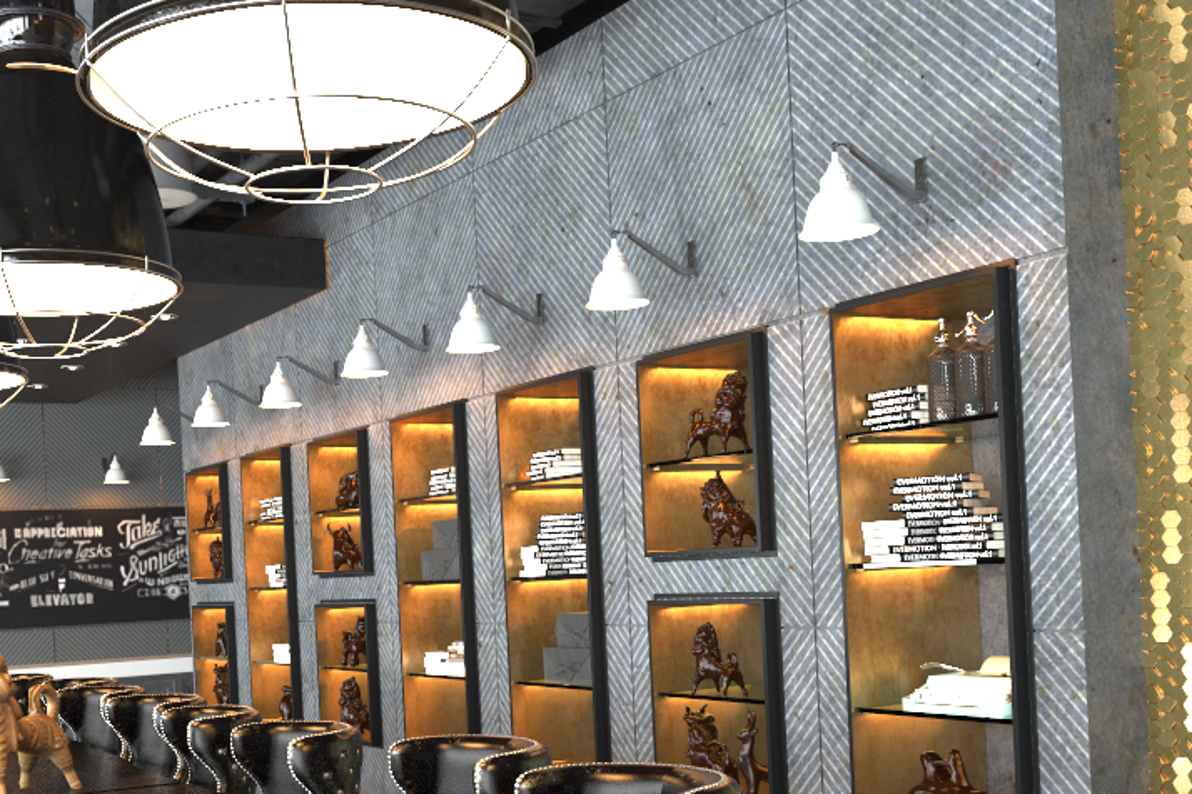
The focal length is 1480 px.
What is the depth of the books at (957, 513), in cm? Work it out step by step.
Endpoints: (905, 511), (999, 512)
Physical size ≈ 31.3 cm
Apparent size = √((999 - 905)² + (512 - 511)²) = 94 px
Distance = focal length × physical size / apparent size = 1480 × 31.3 / 94 = 492.8 cm
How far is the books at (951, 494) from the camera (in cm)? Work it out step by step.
Endpoints: (904, 493), (990, 493)
Physical size ≈ 28.8 cm
Apparent size = 990 - 904 = 86 px
Distance = focal length × physical size / apparent size = 1480 × 28.8 / 86 = 495.6 cm
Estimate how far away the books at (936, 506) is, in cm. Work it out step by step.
Endpoints: (888, 507), (983, 507)
Physical size ≈ 31.5 cm
Apparent size = 983 - 888 = 95 px
Distance = focal length × physical size / apparent size = 1480 × 31.5 / 95 = 490.7 cm
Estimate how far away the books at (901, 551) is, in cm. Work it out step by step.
Endpoints: (867, 552), (935, 552)
Physical size ≈ 23.0 cm
Apparent size = 935 - 867 = 68 px
Distance = focal length × physical size / apparent size = 1480 × 23.0 / 68 = 500.6 cm
